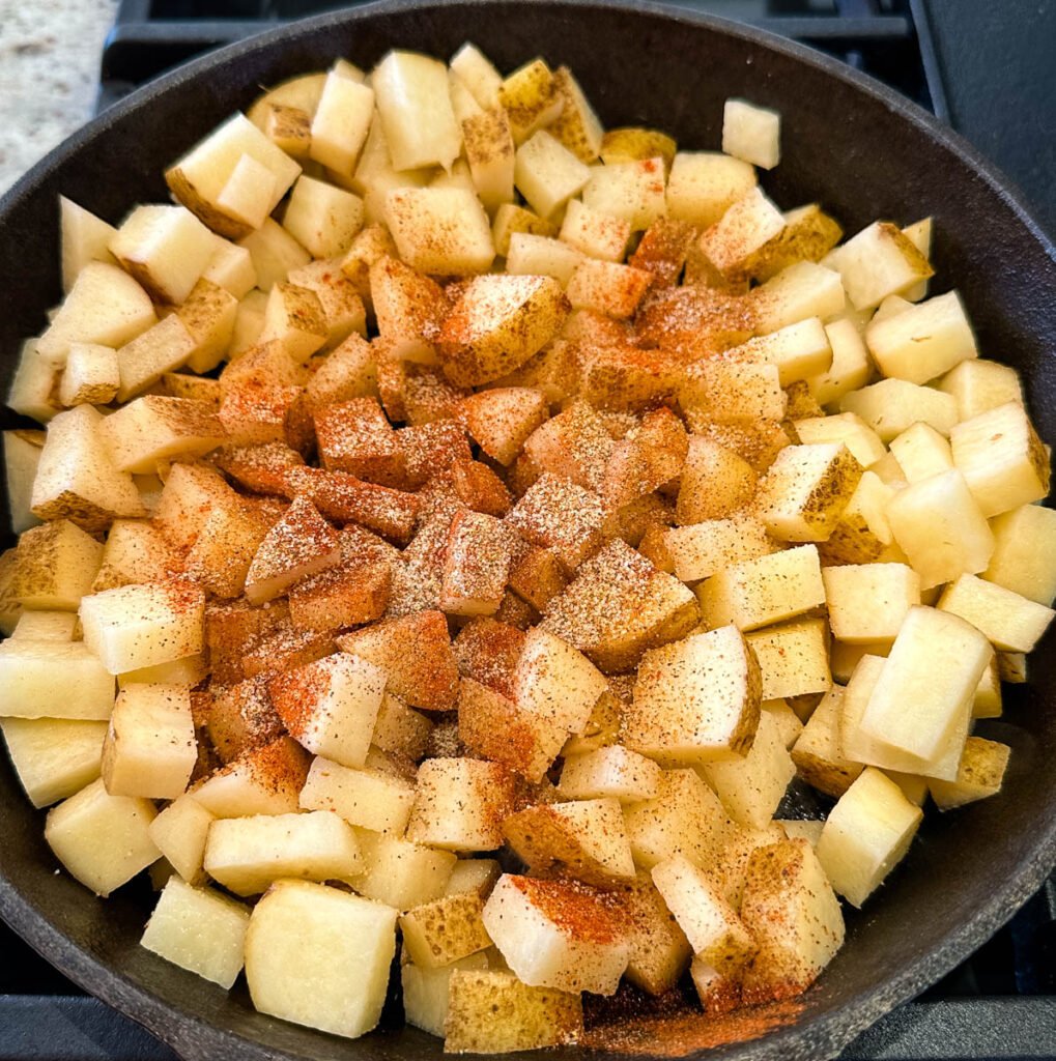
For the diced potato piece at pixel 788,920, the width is 1.8 centimetres.
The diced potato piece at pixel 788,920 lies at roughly 28.2 centimetres from the camera.
